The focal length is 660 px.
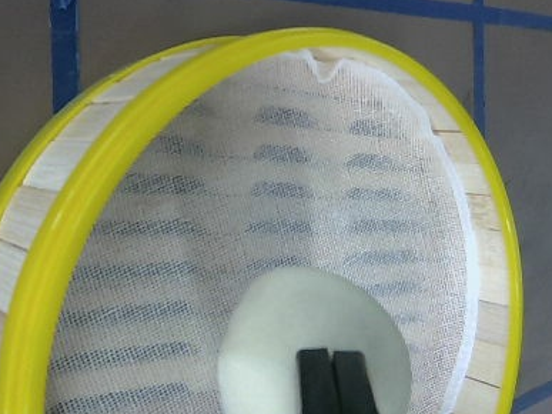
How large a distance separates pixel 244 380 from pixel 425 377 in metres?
0.15

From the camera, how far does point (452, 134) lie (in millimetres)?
278

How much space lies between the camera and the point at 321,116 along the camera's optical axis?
0.866 feet

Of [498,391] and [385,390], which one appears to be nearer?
[385,390]

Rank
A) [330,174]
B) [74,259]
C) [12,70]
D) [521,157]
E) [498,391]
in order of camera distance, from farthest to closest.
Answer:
[521,157]
[498,391]
[330,174]
[12,70]
[74,259]

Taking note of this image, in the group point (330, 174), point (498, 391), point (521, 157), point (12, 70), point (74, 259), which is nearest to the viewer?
point (74, 259)

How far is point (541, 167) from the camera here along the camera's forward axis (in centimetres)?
41.9

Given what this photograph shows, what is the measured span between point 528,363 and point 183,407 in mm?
266

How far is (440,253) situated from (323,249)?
0.06 m

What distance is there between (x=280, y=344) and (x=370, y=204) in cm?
11.7

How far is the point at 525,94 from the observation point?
40.4 centimetres

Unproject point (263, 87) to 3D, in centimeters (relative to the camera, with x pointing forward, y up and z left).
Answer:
(24.7, 4.5, 0.5)

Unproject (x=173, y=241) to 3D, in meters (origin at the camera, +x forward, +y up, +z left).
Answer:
(0.235, -0.012, 0.036)

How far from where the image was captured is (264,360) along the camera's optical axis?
0.18 m

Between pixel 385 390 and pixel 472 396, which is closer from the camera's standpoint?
pixel 385 390

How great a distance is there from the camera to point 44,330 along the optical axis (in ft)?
0.56

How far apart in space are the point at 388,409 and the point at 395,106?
13.3 centimetres

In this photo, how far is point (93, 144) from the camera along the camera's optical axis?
0.599 feet

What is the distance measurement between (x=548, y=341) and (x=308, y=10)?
279 mm

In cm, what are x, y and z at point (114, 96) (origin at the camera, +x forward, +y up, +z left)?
(20.6, 3.5, 5.1)

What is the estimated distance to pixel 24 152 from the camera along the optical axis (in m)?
0.22

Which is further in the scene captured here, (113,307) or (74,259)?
(113,307)

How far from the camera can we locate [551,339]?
17.27 inches
